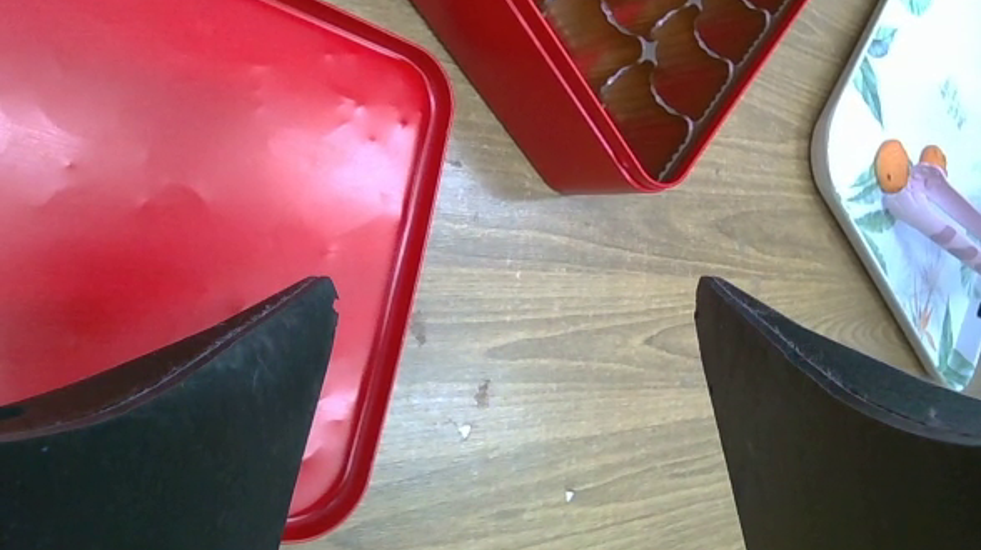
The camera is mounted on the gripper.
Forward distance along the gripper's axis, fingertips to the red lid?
7.8 cm
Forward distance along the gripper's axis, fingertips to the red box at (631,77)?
14.3 cm
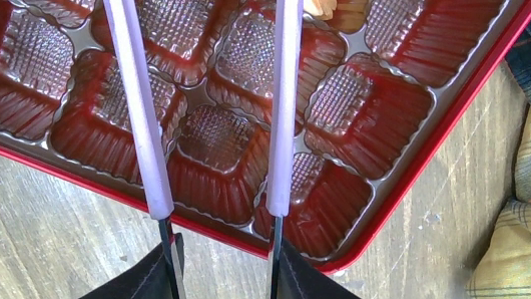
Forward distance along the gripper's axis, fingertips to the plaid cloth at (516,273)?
2.5 cm
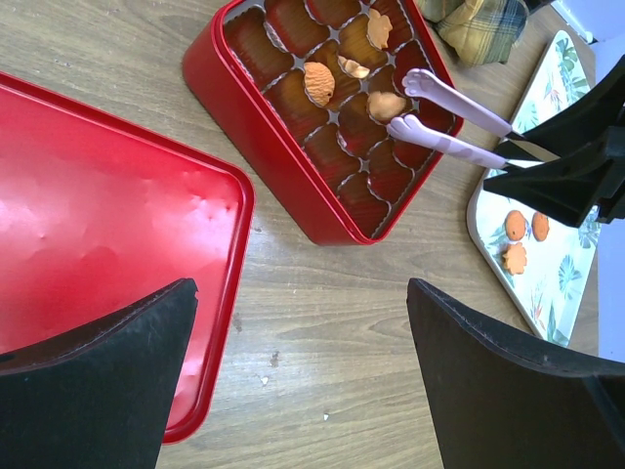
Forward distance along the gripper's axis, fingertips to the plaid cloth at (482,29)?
35.4 cm
